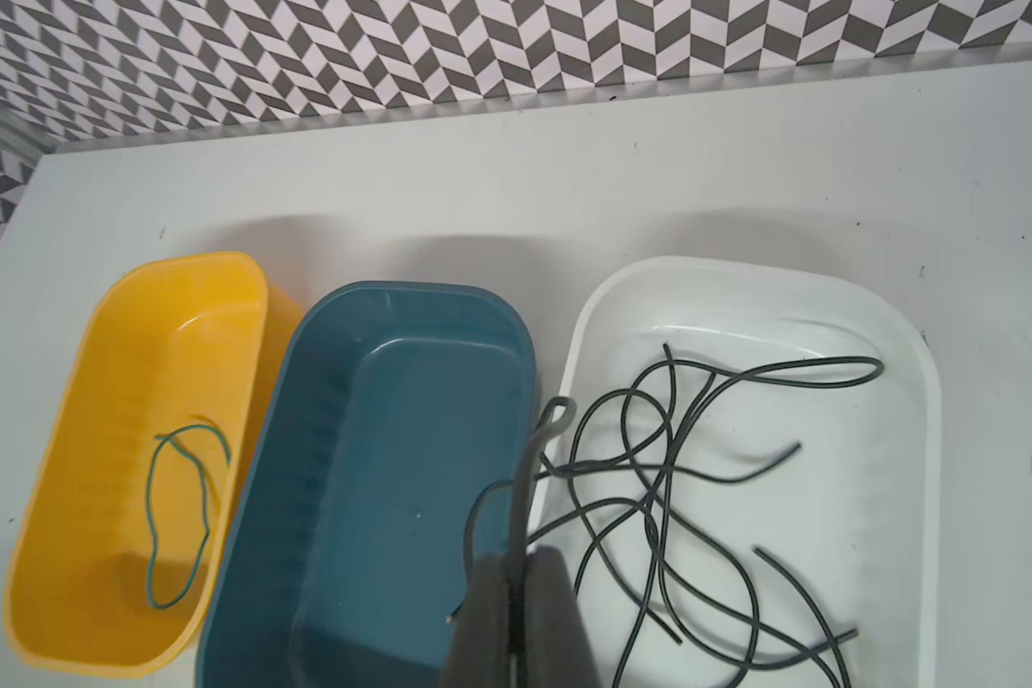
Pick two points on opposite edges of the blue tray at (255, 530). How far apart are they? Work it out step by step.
Real size: about 13.3 cm
Edges: (246, 483), (461, 551)
Apparent size = sqrt((461 - 246)^2 + (551 - 483)^2) = 225 px
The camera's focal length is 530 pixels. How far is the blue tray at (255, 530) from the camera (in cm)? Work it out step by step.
Depth = focal length * real size / apparent size = 530 * 13.3 / 225 = 31.3 cm
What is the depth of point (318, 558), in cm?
34.1
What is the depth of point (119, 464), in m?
0.411
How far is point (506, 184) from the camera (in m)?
0.418
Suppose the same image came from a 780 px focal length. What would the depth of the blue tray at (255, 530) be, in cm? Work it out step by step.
Depth = focal length * real size / apparent size = 780 * 13.3 / 225 = 46.1 cm
